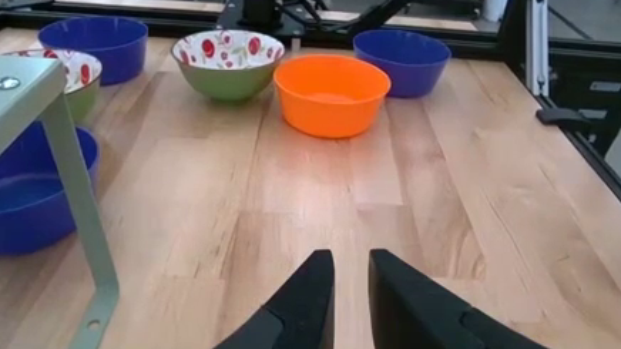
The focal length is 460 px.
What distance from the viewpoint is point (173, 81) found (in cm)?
55.5

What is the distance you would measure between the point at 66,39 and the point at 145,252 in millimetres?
367

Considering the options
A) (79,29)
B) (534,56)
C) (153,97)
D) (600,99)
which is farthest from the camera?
(600,99)

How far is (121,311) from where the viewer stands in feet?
0.923

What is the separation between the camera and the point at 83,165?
0.788 feet

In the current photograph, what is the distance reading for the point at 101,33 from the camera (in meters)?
0.584

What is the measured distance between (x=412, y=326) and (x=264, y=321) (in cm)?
2.3

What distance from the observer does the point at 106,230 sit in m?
0.339

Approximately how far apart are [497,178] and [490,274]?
131 mm

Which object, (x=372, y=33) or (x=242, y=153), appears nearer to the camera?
(x=242, y=153)

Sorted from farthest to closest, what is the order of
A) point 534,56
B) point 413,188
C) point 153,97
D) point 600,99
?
point 600,99 > point 534,56 > point 153,97 > point 413,188

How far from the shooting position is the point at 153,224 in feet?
1.139

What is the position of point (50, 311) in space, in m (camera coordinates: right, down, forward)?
(-0.159, 0.084, 0.276)

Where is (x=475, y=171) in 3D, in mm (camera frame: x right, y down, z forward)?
(157, -2, 439)

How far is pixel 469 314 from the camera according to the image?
0.230ft

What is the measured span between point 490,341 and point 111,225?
330 millimetres

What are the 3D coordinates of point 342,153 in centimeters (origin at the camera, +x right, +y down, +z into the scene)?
(3.1, -2.0, 44.8)

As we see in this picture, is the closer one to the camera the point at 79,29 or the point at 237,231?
the point at 237,231

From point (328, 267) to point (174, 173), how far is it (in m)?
0.333

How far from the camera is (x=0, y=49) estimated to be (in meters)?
0.596

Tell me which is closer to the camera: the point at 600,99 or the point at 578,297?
the point at 578,297

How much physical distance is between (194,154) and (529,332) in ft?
1.010

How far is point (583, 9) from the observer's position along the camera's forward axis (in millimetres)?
3448
